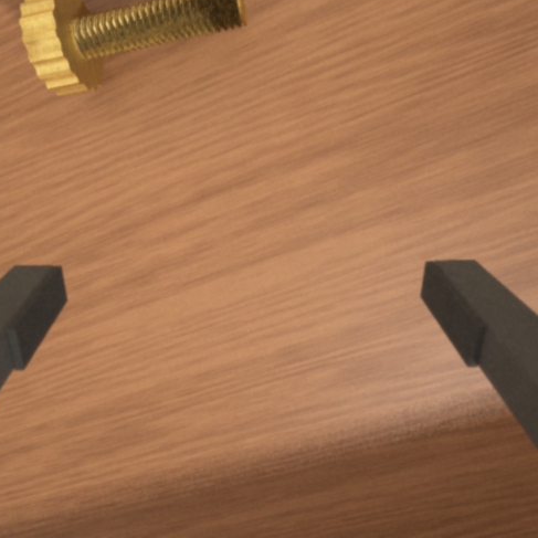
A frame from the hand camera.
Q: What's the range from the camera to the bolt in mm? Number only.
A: 221
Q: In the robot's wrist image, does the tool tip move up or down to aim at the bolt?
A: up
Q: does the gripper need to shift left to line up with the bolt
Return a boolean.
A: true
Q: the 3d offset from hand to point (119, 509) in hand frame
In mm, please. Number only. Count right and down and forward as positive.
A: (-70, 213, 102)
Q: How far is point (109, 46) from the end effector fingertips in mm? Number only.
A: 160
